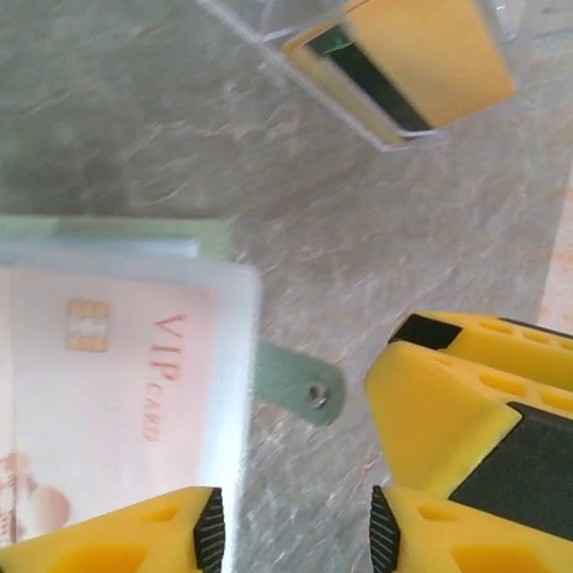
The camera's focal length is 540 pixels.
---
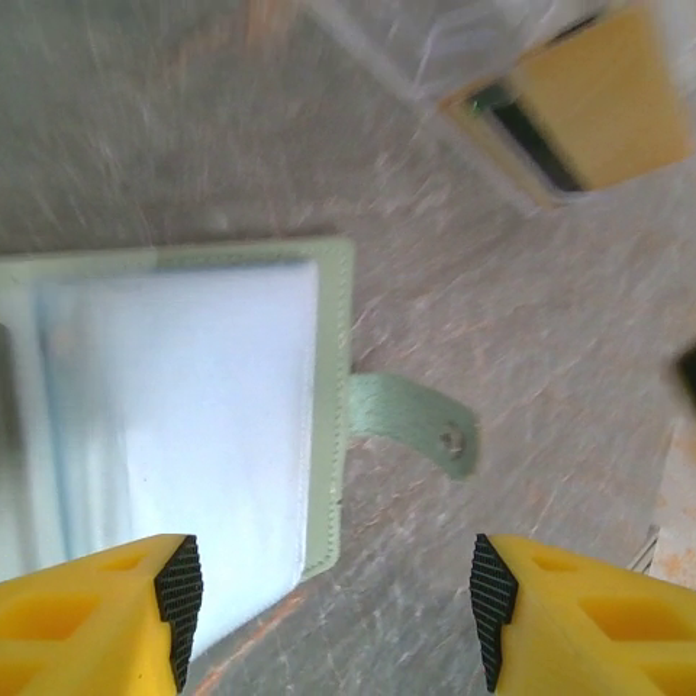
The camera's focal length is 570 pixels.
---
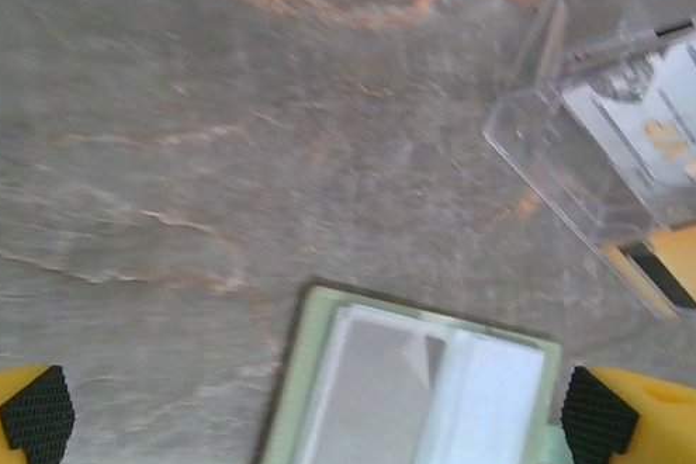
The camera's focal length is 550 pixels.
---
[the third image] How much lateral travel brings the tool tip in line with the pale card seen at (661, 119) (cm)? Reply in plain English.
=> Roughly 15.1 centimeters to the right for the pale card seen at (661, 119).
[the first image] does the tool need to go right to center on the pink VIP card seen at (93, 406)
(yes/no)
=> no
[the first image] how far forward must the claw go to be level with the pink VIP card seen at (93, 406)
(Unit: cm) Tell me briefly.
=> Roughly 4.0 centimeters.
